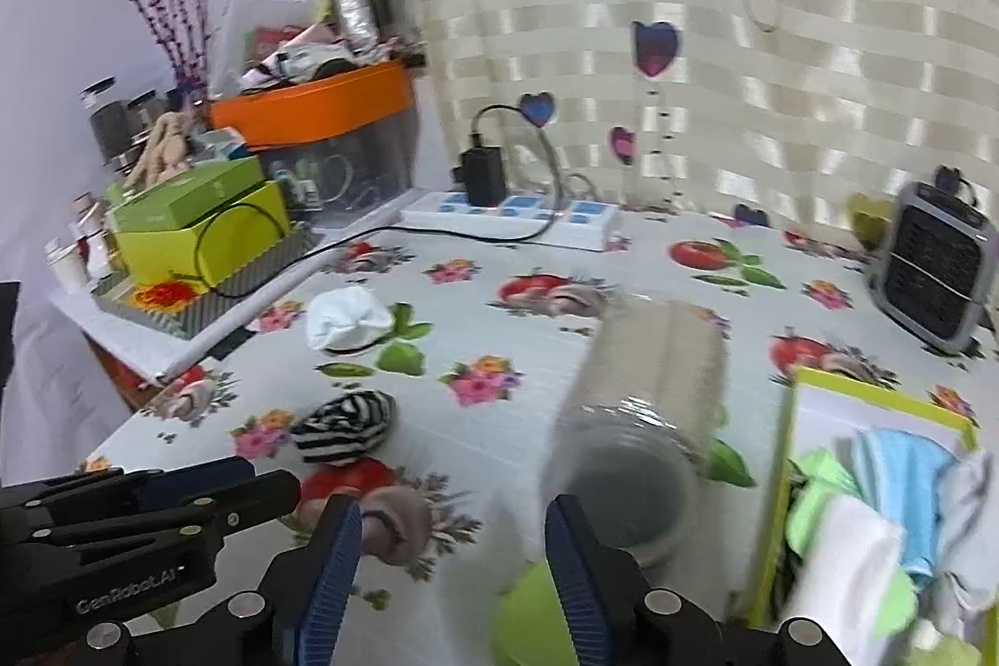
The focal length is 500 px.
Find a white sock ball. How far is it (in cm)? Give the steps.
Pixel: (345, 319)
Edge pixels: (305, 327), (389, 310)
Apparent size = √((389 - 305)² + (327 - 310)²) = 86 px
Actual size ≈ 6.9 cm
Depth = focal length × actual size / apparent size = 500 × 6.9 / 86 = 40.1 cm
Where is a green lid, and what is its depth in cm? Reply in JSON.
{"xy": [533, 638], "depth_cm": 15.6}
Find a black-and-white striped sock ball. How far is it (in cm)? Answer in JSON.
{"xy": [345, 424], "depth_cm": 30.6}
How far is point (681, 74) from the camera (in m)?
0.41
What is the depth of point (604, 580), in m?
0.09
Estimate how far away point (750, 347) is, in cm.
33.5
